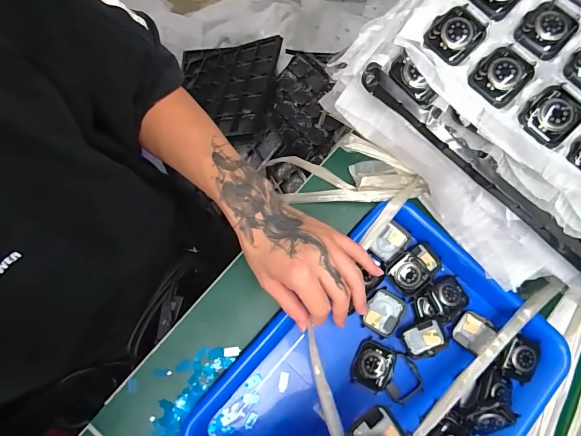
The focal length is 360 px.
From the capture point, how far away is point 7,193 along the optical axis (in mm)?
240

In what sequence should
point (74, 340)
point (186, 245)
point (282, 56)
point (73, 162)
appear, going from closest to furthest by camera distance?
point (73, 162), point (74, 340), point (186, 245), point (282, 56)

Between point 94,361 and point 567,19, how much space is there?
0.578m

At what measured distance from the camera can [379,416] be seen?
10.95 inches

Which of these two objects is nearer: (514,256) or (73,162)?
(73,162)

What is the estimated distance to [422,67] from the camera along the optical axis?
29.5 centimetres

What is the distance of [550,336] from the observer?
1.179 ft

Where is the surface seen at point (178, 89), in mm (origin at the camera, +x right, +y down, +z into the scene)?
(-125, -144, 402)

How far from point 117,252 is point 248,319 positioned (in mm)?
151

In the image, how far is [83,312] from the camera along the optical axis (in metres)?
0.359

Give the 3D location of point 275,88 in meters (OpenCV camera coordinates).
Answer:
(-0.037, -0.323, 0.896)

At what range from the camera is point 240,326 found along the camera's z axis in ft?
1.246

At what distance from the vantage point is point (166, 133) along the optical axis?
380 millimetres

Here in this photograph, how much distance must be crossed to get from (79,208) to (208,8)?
1186 millimetres

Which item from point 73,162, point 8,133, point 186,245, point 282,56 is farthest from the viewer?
point 282,56

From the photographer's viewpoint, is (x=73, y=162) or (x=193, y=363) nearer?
(x=73, y=162)

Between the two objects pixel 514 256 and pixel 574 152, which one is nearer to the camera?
pixel 574 152

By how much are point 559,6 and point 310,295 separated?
1.017 feet

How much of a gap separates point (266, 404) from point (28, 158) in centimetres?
30.7

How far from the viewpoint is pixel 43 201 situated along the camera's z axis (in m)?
0.266

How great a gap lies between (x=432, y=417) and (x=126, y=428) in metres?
0.295

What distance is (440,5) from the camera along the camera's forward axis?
0.294 meters

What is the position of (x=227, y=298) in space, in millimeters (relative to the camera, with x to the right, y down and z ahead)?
(-68, 86, 387)
